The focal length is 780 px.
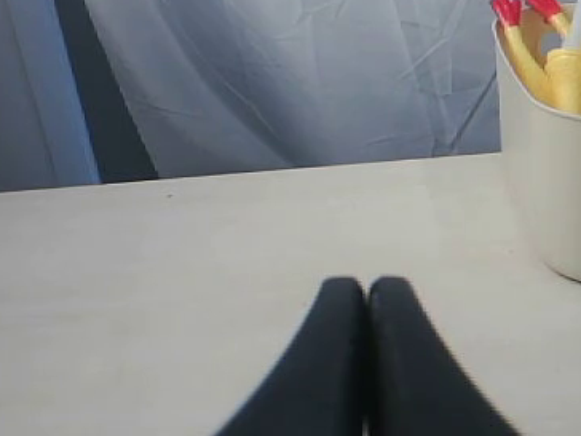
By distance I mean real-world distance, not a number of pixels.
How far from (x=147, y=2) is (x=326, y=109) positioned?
0.821 feet

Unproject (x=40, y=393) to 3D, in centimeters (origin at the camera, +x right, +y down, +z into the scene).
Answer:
(-16.4, 11.4, 56.2)

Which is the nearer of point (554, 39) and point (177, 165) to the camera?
point (554, 39)

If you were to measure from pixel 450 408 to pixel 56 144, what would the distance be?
3.805ft

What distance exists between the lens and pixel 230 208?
0.735 m

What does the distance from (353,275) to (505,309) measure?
121mm

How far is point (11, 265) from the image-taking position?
69.8 cm

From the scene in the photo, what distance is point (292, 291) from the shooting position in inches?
24.40

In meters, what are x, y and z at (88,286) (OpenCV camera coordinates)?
(-0.160, 0.053, 0.658)

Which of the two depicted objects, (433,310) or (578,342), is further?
(433,310)

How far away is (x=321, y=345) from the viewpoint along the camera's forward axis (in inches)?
3.75

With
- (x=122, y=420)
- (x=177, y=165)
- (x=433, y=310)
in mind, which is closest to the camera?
(x=122, y=420)

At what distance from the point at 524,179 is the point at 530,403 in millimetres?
185

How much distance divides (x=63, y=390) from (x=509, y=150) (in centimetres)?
39.5

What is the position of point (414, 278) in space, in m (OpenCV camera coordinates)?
(0.096, 0.047, 0.614)

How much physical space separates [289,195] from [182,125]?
37.4 cm

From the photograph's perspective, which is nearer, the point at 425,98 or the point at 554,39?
the point at 554,39

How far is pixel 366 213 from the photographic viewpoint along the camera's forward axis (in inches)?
27.59

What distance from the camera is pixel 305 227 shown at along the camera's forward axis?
2.272 feet

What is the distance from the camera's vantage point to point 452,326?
564mm

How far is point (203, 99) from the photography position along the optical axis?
1029 mm

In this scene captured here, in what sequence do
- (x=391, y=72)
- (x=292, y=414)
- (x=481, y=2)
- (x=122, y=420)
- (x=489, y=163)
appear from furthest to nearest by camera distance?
(x=391, y=72) > (x=481, y=2) > (x=489, y=163) > (x=122, y=420) > (x=292, y=414)

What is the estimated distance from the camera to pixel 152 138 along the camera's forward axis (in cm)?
109.8
